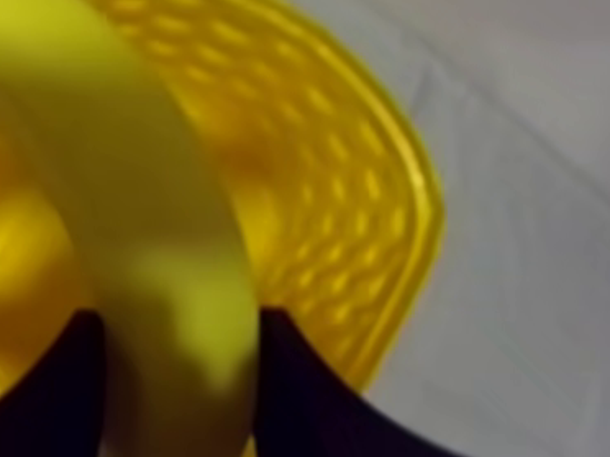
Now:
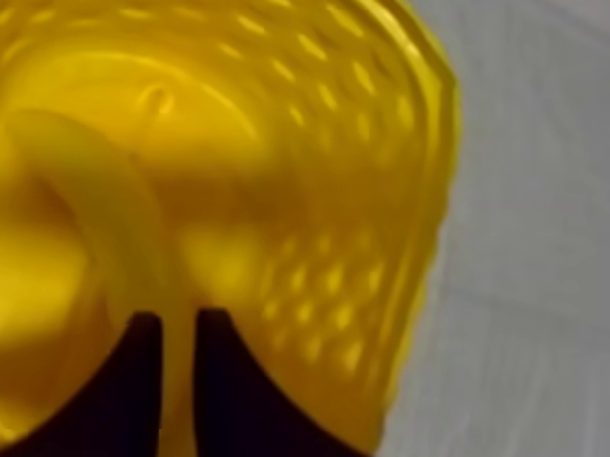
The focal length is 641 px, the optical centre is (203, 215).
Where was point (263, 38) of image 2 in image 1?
[299, 126]
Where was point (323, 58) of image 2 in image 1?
[344, 157]
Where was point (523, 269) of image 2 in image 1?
[455, 362]
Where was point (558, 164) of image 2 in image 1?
[509, 281]
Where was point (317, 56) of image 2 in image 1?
[339, 154]
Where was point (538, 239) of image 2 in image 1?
[474, 340]
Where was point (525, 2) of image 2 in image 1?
[522, 135]
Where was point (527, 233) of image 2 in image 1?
[466, 333]
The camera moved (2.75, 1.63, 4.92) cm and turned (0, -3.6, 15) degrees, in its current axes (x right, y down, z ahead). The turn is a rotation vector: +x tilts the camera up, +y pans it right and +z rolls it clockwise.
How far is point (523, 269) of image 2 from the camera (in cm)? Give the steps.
In image 1: (455, 362)
Lens distortion: too large to triangulate
Depth by eye ≈ 30.4 cm
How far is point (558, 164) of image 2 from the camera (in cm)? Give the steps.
In image 1: (509, 281)
Lens distortion: too large to triangulate
Depth by eye ≈ 32.1 cm
